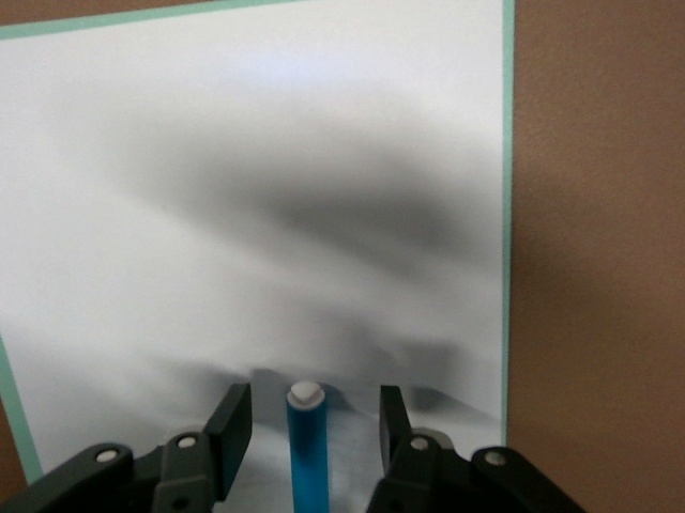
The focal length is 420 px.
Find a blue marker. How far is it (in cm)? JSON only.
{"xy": [307, 448], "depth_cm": 16.6}
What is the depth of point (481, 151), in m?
0.146
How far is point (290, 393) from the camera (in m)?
0.168
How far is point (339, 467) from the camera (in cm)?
18.1
